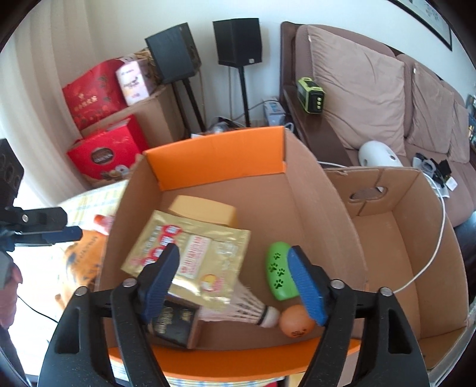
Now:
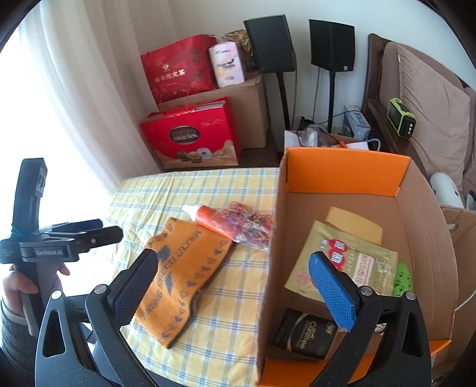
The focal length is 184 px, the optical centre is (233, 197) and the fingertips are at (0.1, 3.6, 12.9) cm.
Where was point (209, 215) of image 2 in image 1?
[99, 222]
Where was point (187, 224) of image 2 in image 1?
[90, 232]
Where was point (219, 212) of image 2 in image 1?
[106, 218]
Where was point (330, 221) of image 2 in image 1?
[172, 209]
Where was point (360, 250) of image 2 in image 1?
[194, 232]
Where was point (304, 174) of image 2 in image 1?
[171, 171]
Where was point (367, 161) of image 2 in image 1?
[230, 143]
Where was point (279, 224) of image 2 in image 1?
[125, 220]
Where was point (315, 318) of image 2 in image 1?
[171, 304]
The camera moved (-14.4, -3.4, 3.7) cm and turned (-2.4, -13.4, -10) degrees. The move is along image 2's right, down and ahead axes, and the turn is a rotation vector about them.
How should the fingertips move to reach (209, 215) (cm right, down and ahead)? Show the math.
In image 1: (99, 222)
Lens distortion: too large to triangulate
Depth by eye ≈ 28.8 cm
Right of the camera = (x − centre x) × depth / focal length = (209 − 233) × 28.8 / 184 = -3.8 cm
Down from the camera = (y − centre y) × depth / focal length = (215 − 197) × 28.8 / 184 = 2.8 cm
Offset = (right, down, depth) − fingertips = (-3.8, 2.8, 28.8) − (0.1, 3.6, 12.9) = (-3.9, -0.8, 15.9) cm
If I closed now, would that point be between the fingertips? no
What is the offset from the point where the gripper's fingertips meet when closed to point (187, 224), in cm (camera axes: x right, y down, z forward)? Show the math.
In image 1: (90, 232)
Lens distortion: too large to triangulate
Depth by eye ≈ 30.4 cm
Right of the camera ≈ -7.8 cm
Down from the camera ≈ 4.5 cm
Offset = (right, down, depth) − fingertips = (-7.8, 4.5, 30.4) − (0.1, 3.6, 12.9) = (-7.9, 0.9, 17.5) cm
If I closed now, would that point be between the fingertips? no
